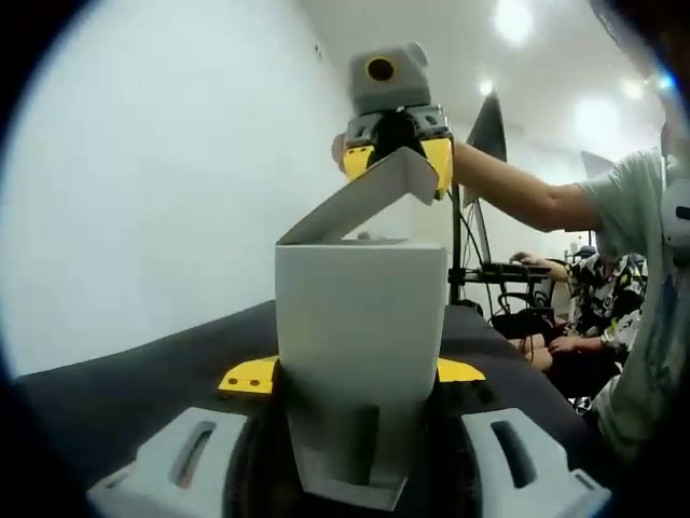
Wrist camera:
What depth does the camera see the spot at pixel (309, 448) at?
85 mm.
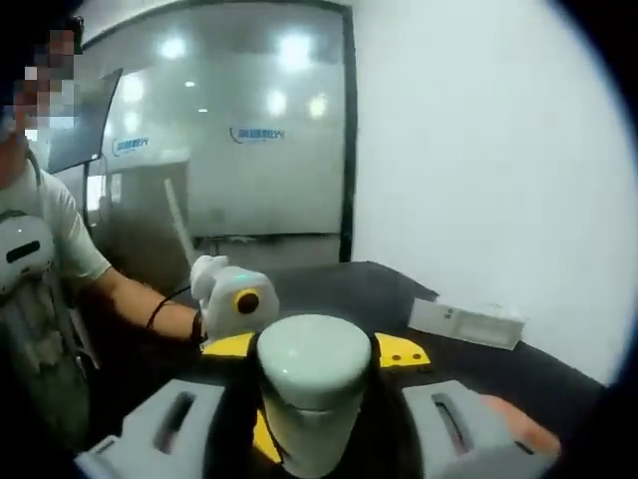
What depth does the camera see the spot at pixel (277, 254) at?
969 mm.
